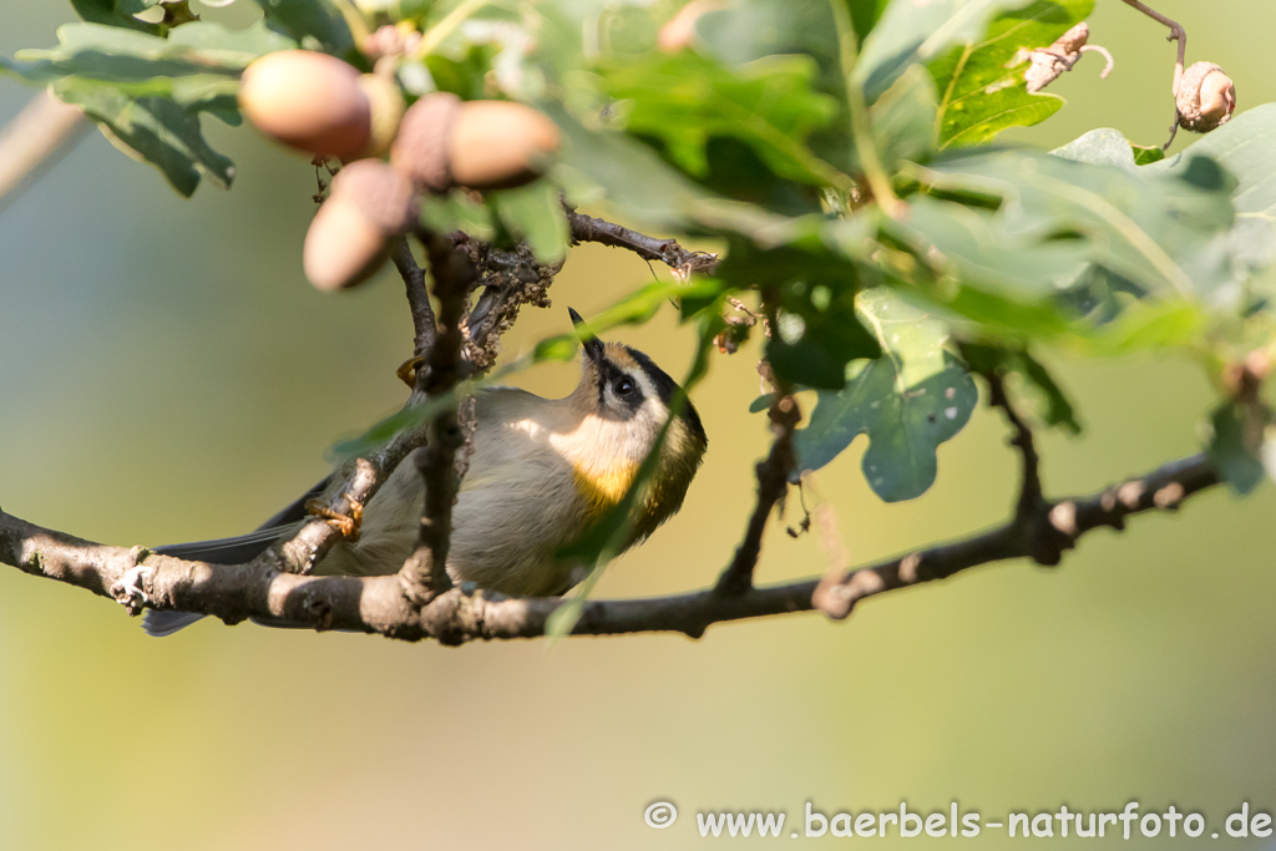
Input: Say how far the green oak leaf located at 1078,222 is from the bare woody stem located at 442,425.
A) 11.5 cm B) 17.2 cm C) 5.2 cm D) 7.8 cm
Output: A
Input: Need depth of point 694,614 from the camera.
A) 94.9 cm B) 28.8 cm C) 52.3 cm
Output: B
Input: Find the depth of the green oak leaf located at 1078,222.
A) 47.3 cm B) 10.0 cm C) 21.7 cm D) 4.6 cm
Output: C
Input: depth from camera for the acorn located at 472,143
A) 20.6 cm B) 14.1 cm C) 30.1 cm
Output: A
Input: How far is the acorn located at 472,143 located from point 1038,193?
A) 7.9 cm B) 19.0 cm C) 12.3 cm D) 5.1 cm
Output: A
Input: Could you tell me how far apart point 699,171 and point 694,614 really are?
A) 5.1 cm B) 10.2 cm C) 20.5 cm
Output: B
Input: Compute the depth of the bare woody stem located at 442,425 in camera coordinates.
A) 112.4 cm B) 27.5 cm C) 55.6 cm
Output: B
